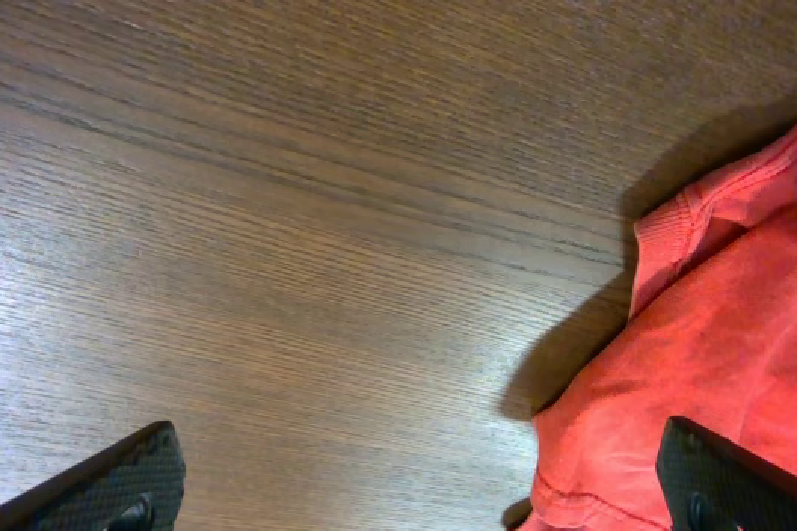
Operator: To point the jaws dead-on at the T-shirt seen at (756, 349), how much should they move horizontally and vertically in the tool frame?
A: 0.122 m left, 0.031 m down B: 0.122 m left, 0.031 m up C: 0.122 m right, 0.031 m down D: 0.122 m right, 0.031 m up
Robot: C
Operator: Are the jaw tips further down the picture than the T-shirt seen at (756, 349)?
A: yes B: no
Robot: A
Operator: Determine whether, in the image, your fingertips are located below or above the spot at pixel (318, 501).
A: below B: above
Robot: B
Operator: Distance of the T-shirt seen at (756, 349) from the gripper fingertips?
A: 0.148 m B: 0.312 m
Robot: A
